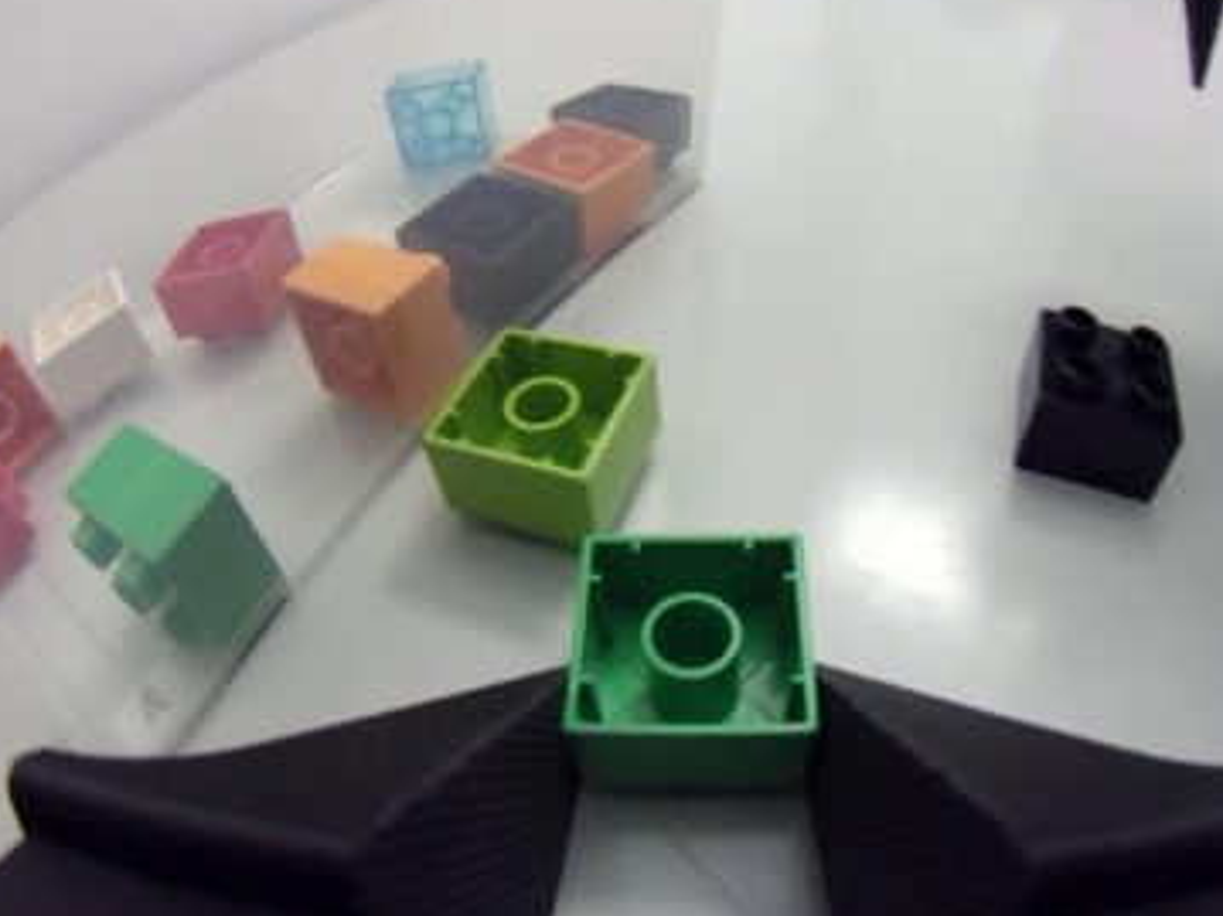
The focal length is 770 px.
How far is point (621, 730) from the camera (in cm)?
9.2
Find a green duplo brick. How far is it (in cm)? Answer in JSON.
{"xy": [689, 692], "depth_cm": 10.0}
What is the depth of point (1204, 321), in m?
0.180
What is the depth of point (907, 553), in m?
0.134
